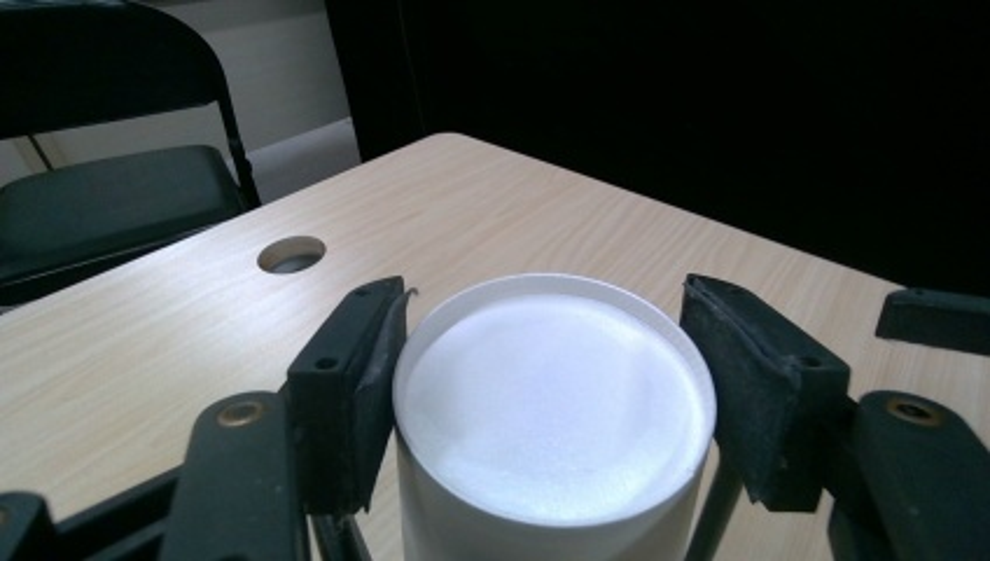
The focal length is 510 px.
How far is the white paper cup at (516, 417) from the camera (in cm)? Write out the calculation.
Physical size: about 4.9 cm
Edge pixels: (398, 417), (713, 417)
Size in the image = 713 - 398 = 315 px
Depth = focal length * physical size / size in the image = 510 * 4.9 / 315 = 7.9 cm
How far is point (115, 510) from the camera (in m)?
0.06
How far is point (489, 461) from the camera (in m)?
0.07
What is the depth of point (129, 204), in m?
0.89
